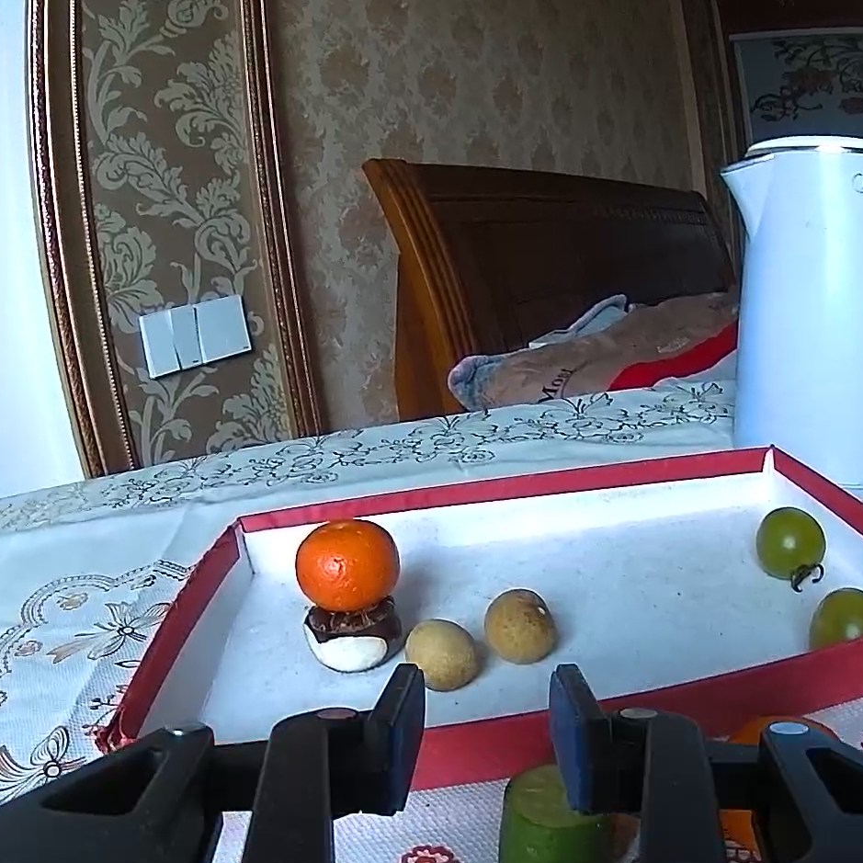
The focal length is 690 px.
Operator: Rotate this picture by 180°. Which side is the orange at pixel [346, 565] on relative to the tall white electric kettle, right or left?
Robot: Right
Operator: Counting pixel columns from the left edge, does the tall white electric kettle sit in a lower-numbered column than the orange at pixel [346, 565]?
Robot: No
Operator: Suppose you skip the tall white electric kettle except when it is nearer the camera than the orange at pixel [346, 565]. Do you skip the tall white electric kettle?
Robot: Yes
